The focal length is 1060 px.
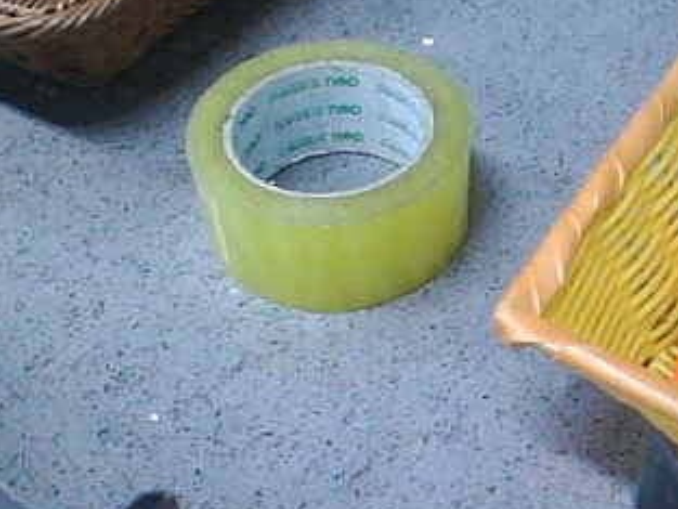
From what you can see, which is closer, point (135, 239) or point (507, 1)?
point (135, 239)

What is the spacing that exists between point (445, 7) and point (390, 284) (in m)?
0.20

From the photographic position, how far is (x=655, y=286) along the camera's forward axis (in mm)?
368

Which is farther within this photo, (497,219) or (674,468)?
(497,219)

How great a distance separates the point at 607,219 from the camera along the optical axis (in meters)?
0.35

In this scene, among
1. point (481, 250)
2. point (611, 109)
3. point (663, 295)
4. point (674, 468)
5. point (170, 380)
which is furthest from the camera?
point (611, 109)

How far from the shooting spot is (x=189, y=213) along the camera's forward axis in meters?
0.46

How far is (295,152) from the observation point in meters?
0.47

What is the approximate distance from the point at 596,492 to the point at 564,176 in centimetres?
15.5

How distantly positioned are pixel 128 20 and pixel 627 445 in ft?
0.92

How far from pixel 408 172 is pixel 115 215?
5.41 inches

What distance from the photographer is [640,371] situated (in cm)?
29.7

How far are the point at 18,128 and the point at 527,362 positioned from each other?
264 millimetres

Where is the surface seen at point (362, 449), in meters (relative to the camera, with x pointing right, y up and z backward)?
(0.008, -0.068, -0.370)

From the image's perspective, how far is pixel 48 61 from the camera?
486 millimetres

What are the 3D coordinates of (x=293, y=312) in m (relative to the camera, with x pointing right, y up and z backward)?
(-0.018, -0.023, -0.416)

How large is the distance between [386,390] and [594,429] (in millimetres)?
75

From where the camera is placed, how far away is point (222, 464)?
14.58 inches

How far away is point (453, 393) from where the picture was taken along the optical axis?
0.38 metres

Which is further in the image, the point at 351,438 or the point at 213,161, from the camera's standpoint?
the point at 213,161

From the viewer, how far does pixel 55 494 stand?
0.37 meters

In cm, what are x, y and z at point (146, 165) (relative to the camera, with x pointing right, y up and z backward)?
(-8.5, 3.9, -48.0)

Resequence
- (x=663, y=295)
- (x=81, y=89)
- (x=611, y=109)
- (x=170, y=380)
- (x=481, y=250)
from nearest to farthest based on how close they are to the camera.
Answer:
(x=663, y=295)
(x=170, y=380)
(x=481, y=250)
(x=611, y=109)
(x=81, y=89)
